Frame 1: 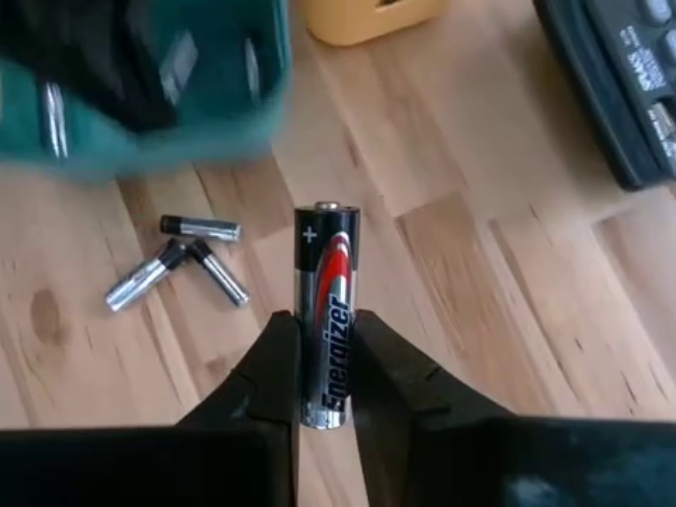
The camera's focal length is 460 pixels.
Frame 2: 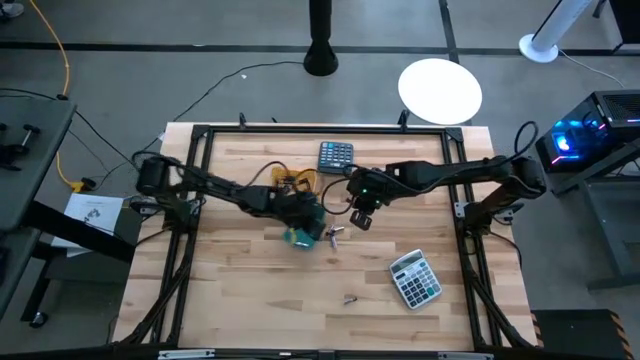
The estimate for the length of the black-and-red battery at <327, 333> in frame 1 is 1.9 inches.
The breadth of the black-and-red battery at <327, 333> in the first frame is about 0.4 inches.
